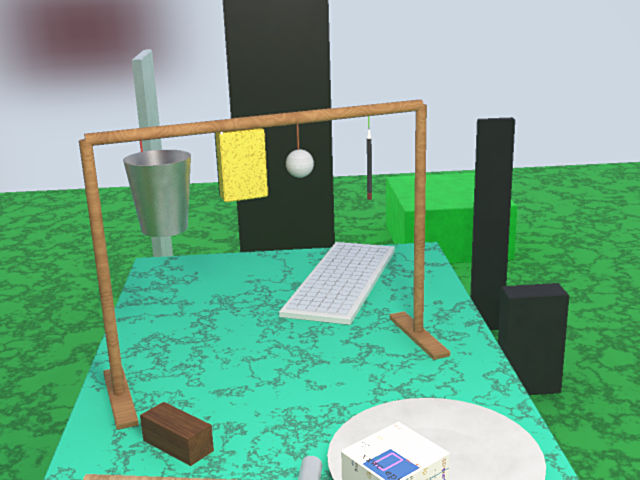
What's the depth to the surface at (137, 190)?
1.004 m.

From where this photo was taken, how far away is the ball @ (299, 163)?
1.119 m.

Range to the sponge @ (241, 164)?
1.107 m.

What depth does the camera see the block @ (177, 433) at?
1.000 m.

